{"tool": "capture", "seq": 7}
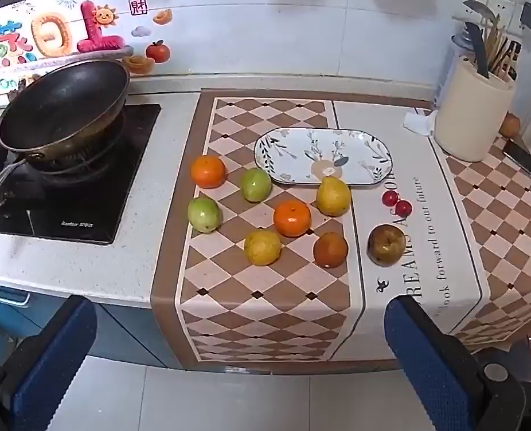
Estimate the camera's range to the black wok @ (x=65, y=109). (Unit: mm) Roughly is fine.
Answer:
Roughly 692 millimetres
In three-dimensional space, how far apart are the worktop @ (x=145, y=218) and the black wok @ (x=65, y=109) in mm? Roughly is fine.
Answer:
Roughly 360 millimetres
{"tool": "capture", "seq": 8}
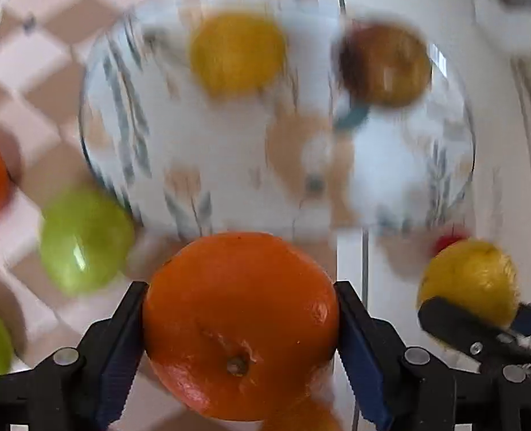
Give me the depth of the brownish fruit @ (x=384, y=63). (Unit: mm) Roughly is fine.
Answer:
Roughly 187 millimetres
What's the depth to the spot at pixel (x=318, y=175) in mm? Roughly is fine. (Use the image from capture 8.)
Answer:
Roughly 228 millimetres
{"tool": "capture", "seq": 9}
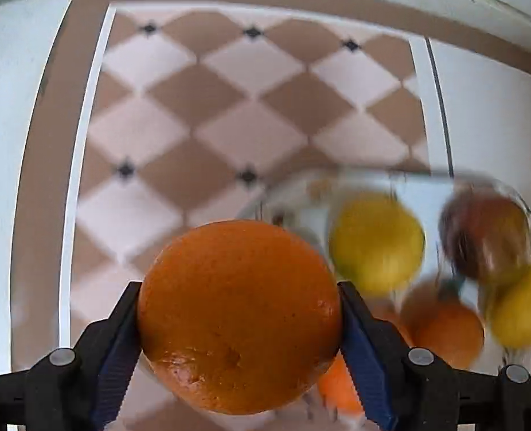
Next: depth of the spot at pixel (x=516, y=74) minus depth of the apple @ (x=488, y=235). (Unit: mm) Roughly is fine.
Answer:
Roughly 111 millimetres
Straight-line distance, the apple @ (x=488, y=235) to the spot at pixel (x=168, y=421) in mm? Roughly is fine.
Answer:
Roughly 244 millimetres
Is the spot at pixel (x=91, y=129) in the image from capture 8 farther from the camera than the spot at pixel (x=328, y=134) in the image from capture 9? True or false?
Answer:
False
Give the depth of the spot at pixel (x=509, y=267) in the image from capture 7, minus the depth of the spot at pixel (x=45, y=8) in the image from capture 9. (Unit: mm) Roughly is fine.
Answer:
319 millimetres
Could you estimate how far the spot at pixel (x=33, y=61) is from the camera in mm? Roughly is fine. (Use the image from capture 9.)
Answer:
Roughly 226 millimetres
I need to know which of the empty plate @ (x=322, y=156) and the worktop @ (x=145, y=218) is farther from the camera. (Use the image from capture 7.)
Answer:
The empty plate
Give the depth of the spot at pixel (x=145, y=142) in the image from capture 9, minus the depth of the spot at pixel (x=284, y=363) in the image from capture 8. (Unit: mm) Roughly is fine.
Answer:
144 millimetres
